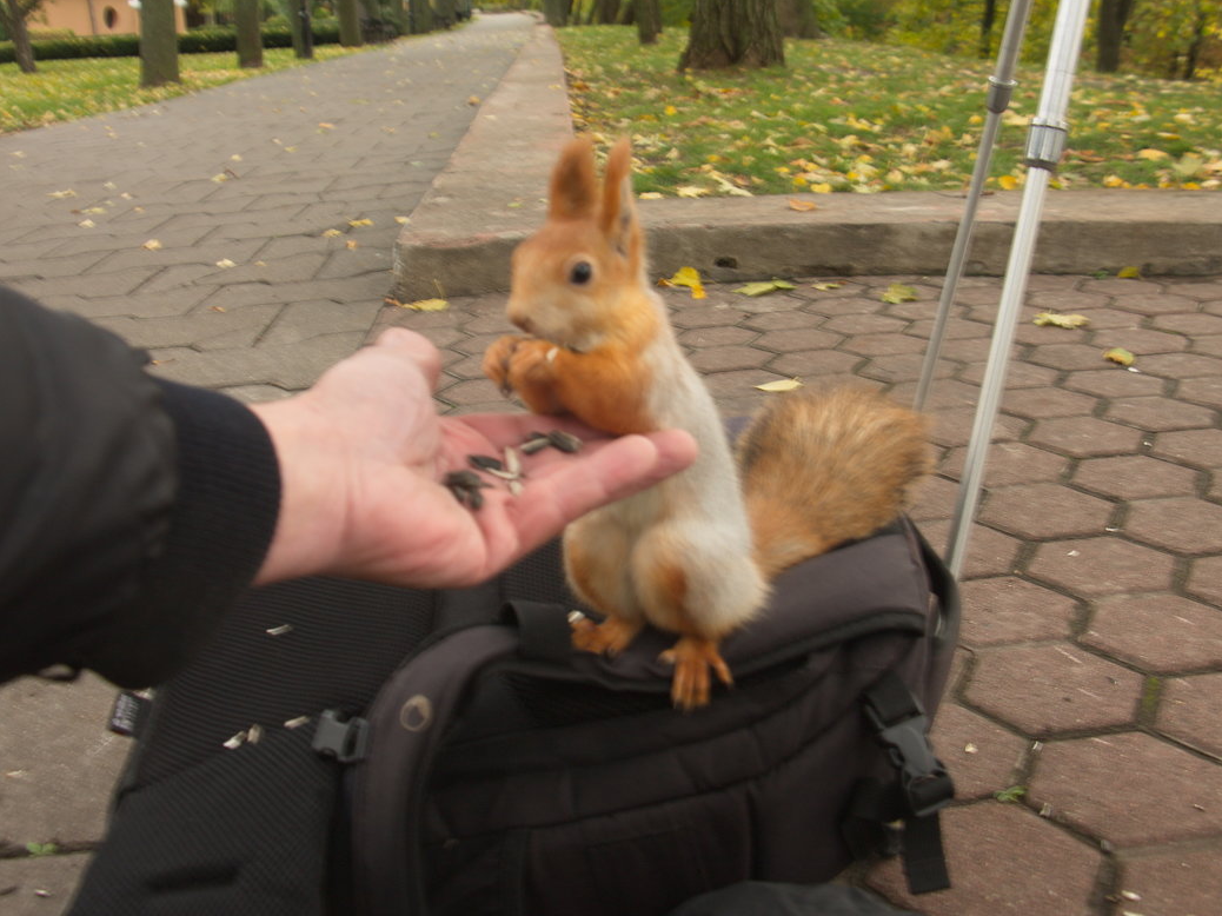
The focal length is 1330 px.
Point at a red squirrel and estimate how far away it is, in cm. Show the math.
Position in the image: (653, 385)
Opposite edges: (552, 178), (768, 584)
Size in pixels = sqrt((768 - 552)^2 + (584 - 178)^2) = 460 px
True size: about 22.1 cm
Depth = focal length * true size / size in pixels = 1330 * 22.1 / 460 = 63.9 cm
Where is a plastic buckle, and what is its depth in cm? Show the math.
Position in the image: (914, 759)
Opposite edges: (868, 698), (938, 809)
Size in pixels = sqrt((938 - 868)^2 + (809 - 698)^2) = 131 px
True size: about 5.9 cm
Depth = focal length * true size / size in pixels = 1330 * 5.9 / 131 = 59.9 cm
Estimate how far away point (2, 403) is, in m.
0.433
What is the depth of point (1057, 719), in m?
0.758
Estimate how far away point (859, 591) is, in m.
0.626
